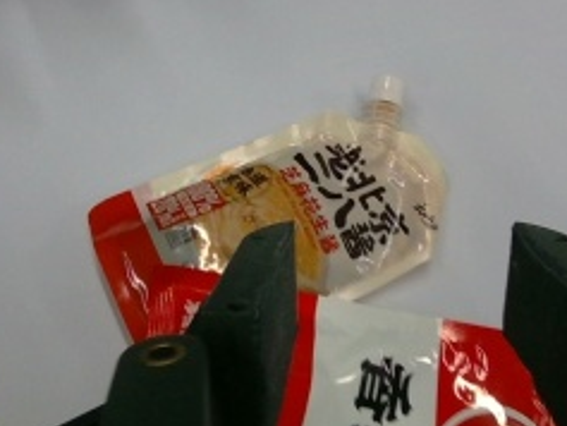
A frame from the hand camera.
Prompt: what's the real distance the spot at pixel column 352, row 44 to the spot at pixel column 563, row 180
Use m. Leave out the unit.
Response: 0.142

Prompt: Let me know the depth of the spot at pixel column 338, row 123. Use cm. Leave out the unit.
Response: 26.8

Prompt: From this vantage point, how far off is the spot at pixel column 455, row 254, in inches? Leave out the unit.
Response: 9.5

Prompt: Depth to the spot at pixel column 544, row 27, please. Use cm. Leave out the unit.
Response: 31.6

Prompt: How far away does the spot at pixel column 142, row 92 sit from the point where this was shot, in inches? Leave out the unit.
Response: 11.1

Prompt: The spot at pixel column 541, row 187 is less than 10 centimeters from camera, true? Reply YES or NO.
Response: NO

